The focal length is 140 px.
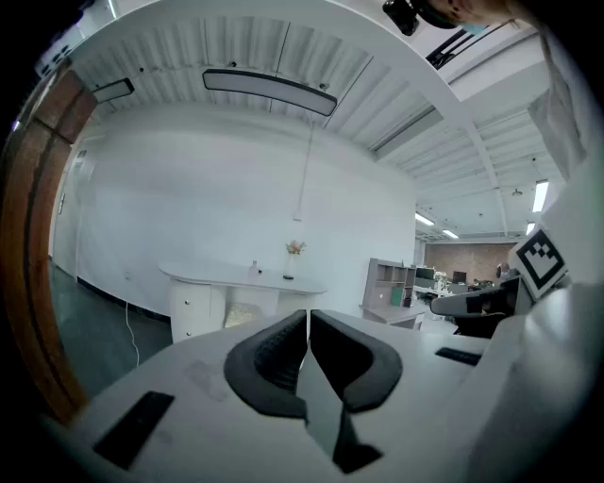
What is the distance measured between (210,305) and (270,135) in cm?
167.1

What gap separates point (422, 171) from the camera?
178.4cm

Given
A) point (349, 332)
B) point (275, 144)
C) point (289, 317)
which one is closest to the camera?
point (349, 332)

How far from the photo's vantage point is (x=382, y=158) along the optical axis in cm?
160.2

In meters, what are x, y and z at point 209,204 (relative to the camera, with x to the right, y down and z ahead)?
(-0.883, -0.347, 1.159)

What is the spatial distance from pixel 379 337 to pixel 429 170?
283.2cm

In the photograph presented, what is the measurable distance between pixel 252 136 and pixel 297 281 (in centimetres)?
153.0

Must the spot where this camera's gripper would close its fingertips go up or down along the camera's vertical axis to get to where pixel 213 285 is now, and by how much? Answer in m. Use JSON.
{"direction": "down", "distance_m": 0.213}

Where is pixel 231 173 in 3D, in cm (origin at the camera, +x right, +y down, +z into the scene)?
(-70.2, -66.5, 121.8)

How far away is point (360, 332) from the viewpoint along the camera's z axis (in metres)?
0.069

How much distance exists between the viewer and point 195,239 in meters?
1.121

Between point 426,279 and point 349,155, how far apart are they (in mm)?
3116

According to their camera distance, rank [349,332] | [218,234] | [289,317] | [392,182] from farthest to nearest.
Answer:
1. [392,182]
2. [218,234]
3. [289,317]
4. [349,332]

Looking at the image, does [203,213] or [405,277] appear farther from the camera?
[405,277]

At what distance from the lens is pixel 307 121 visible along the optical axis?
143.1cm

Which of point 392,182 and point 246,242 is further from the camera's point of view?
point 392,182

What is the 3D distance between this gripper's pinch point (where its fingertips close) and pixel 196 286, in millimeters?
852

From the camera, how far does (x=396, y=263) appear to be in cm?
164.2

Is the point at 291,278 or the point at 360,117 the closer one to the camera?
the point at 291,278

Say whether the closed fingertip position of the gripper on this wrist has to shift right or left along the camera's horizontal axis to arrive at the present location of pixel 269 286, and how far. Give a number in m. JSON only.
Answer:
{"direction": "left", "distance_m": 0.212}

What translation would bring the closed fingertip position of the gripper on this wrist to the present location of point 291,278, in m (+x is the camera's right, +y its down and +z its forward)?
(-0.109, 0.237, 0.972)

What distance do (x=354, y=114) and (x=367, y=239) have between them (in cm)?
145.5

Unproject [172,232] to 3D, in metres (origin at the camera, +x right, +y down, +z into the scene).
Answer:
(-1.234, -0.084, 1.052)

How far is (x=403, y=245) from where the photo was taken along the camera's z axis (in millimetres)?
1828

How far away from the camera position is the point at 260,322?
84mm

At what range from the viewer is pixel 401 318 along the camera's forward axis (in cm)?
121.5

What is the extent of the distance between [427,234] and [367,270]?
4.497 meters
